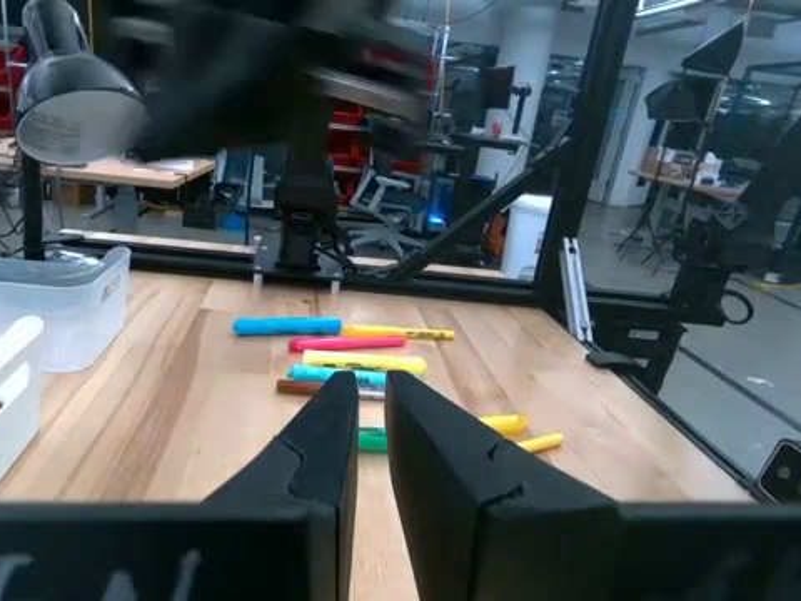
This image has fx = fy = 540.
Euclidean distance to the yellow marker at <317, 358> from fingertips: 429 millimeters
lateral and vertical fingertip move to the yellow highlighter at <514, 424>: 150 millimeters right, then 196 millimeters down
gripper approach distance the yellow highlighter at <514, 424>: 301 millimeters
